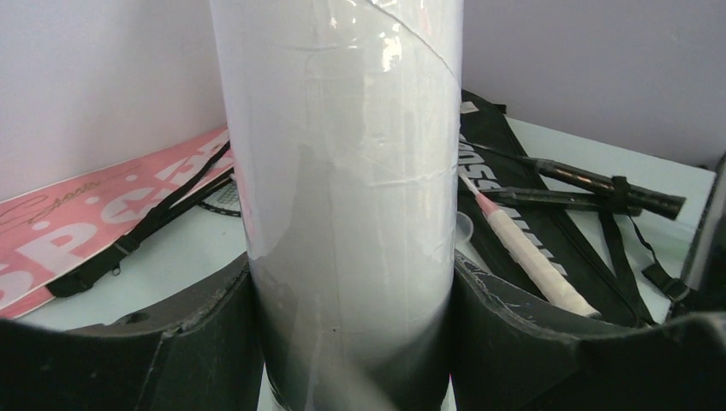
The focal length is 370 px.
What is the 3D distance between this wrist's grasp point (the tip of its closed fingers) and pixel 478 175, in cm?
45.7

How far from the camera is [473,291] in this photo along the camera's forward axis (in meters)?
0.097

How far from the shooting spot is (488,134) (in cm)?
66.9

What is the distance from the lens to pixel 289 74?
7.1 centimetres

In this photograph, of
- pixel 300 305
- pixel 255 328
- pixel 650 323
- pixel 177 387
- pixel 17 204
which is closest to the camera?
pixel 177 387

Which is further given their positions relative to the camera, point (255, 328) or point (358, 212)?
point (255, 328)

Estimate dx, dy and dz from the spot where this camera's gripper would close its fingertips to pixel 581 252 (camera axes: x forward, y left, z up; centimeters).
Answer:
(27.8, -25.5, -3.6)

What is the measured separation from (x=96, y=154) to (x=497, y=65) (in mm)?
782

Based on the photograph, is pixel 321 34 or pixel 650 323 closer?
pixel 321 34

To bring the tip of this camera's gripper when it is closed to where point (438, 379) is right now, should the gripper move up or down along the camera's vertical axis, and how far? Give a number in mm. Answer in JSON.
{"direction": "down", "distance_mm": 32}

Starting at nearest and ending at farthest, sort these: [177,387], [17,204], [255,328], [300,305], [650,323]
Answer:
[177,387], [300,305], [255,328], [650,323], [17,204]

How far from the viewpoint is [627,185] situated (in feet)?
1.492

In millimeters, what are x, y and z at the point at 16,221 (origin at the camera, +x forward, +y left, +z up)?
(489, 467, -20)

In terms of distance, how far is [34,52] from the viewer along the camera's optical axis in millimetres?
490

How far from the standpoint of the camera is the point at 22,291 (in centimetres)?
38.4

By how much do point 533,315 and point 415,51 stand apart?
2.33 inches

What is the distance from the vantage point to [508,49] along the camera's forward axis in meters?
0.763

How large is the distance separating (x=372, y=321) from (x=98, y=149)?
0.673 m

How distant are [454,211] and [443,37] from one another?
0.142ft

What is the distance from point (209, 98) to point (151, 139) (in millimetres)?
127

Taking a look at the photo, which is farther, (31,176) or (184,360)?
(31,176)

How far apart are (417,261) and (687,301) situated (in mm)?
434

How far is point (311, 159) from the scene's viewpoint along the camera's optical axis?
0.075 metres

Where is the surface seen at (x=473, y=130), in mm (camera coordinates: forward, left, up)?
(687, -202, 142)

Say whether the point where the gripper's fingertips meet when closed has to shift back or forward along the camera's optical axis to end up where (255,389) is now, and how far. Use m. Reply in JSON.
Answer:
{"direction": "back", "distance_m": 0.039}

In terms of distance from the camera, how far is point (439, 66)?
0.254ft

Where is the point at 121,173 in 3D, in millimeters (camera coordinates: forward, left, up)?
(586, 391, 53)
